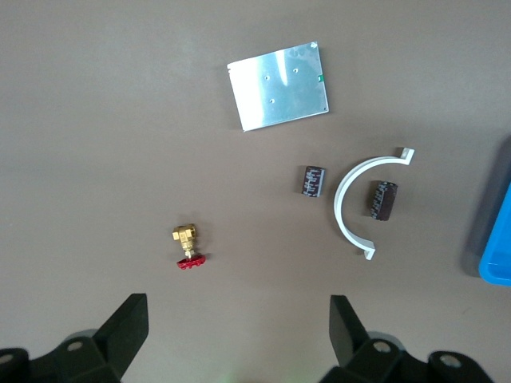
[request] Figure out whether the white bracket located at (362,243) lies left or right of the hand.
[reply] Right
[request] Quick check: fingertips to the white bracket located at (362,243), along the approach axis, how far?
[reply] 36 cm
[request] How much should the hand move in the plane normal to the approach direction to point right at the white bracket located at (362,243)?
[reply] Right 19 cm / down 5 cm
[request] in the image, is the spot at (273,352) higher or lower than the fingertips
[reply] Lower
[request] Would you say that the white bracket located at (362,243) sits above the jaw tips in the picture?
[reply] Yes
